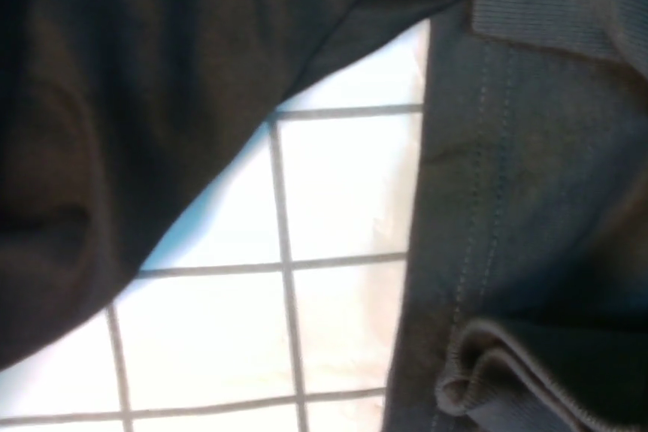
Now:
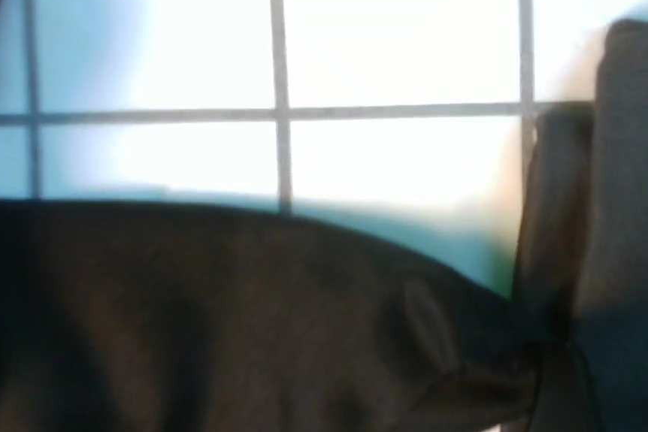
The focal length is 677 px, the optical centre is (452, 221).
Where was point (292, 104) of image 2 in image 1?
out of view
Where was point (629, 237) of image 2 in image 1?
out of view
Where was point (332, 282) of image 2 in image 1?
out of view
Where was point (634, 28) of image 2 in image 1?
out of view
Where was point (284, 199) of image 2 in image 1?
out of view
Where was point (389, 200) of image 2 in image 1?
out of view
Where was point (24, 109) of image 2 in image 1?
out of view
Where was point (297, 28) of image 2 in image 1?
out of view
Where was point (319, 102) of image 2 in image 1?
out of view
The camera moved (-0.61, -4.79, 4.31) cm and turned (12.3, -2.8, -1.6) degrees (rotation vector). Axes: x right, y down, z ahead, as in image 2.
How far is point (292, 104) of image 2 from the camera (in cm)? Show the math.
Same point in image 1: out of view, so can't triangulate
Depth: about 12.5 cm
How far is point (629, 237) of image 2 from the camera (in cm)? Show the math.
Same point in image 1: out of view, so can't triangulate
Depth: about 12.2 cm
